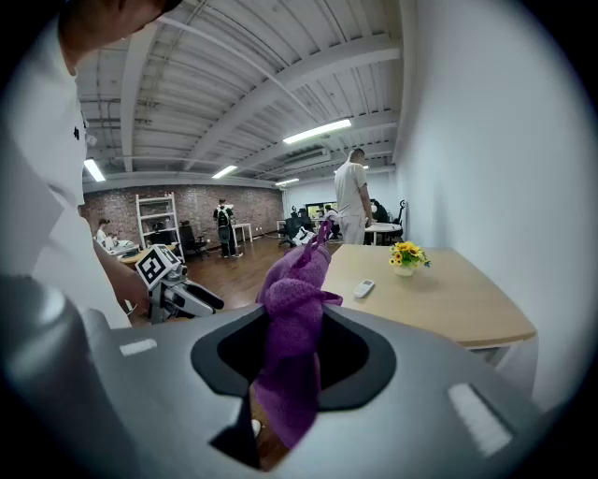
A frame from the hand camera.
The depth of the cloth at <297, 310> is 0.09 metres.
Point <233, 256> has a depth from the camera of 3.66 metres.
Comparing point <263, 205> and point <310, 162>, the smaller distance from the camera belongs to point <310, 162>.
The camera is separated from point <181, 293> by 0.21 metres.
The camera sees point <326, 142> at a depth of 3.46 metres.
Measured point to point, point <251, 255> and the cloth at <297, 310> are 3.85 metres apart.
The z-distance from the camera to point <251, 255> is 3.69 metres.
Point <310, 162> and point <263, 205> are 2.75 metres apart.
